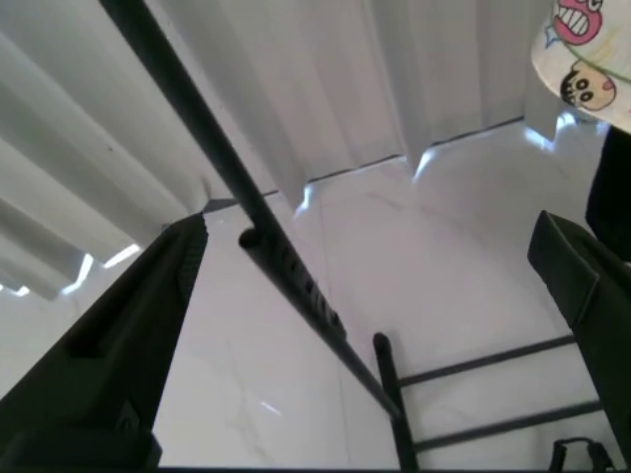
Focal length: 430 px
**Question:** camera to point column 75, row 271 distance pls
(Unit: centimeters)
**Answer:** about 156.3 centimeters

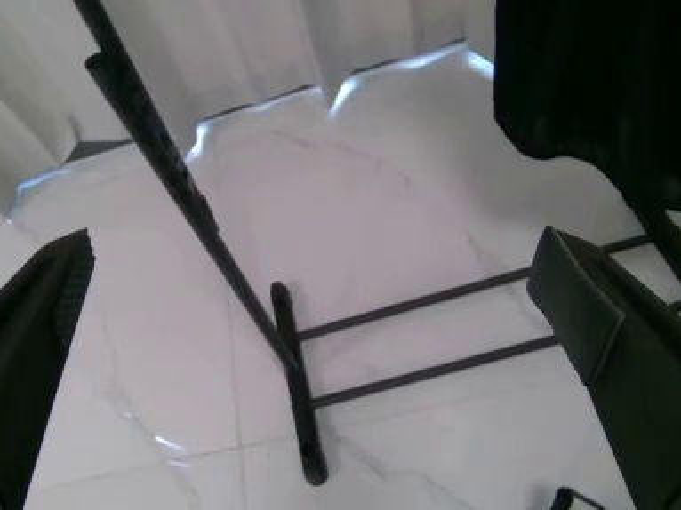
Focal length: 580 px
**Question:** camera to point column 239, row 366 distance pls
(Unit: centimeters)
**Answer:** about 114.4 centimeters

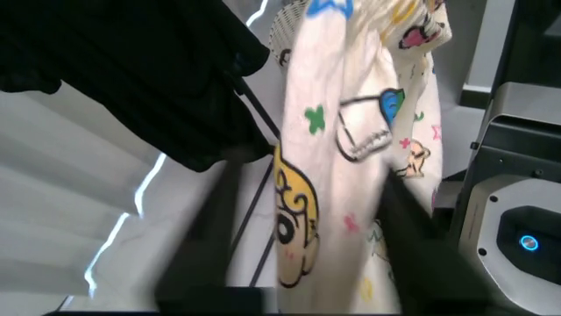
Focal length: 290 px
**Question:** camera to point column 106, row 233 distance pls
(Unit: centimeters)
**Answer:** about 142.7 centimeters

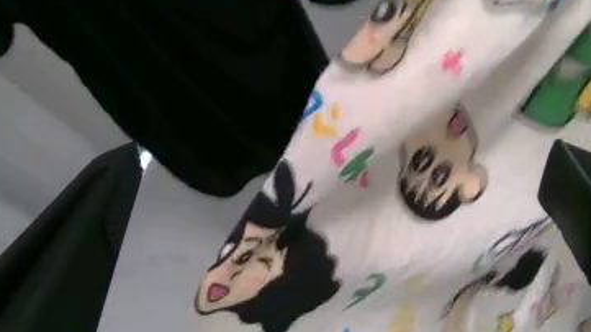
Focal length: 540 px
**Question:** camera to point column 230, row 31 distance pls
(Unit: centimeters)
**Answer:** about 66.9 centimeters

